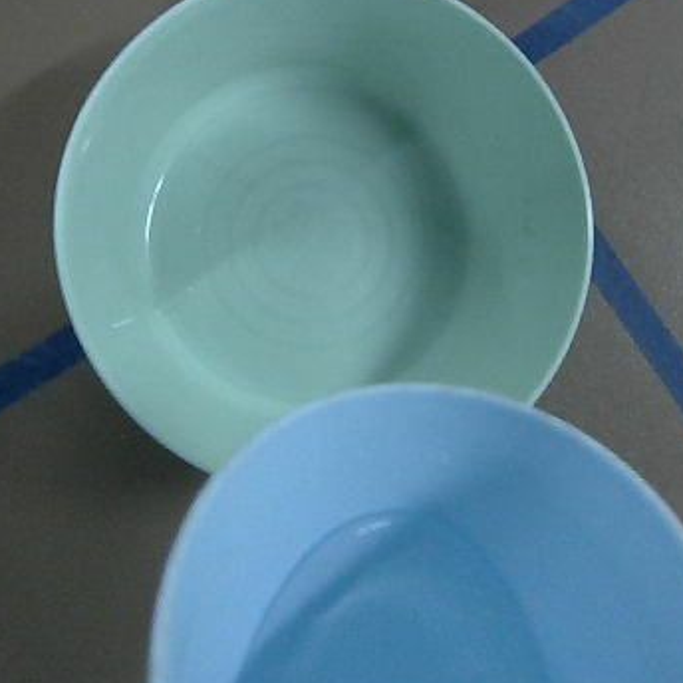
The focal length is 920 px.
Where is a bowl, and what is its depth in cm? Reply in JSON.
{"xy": [320, 197], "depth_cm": 24.1}
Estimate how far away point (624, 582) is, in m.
0.15
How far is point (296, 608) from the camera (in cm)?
16.6
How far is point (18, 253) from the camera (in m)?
0.24
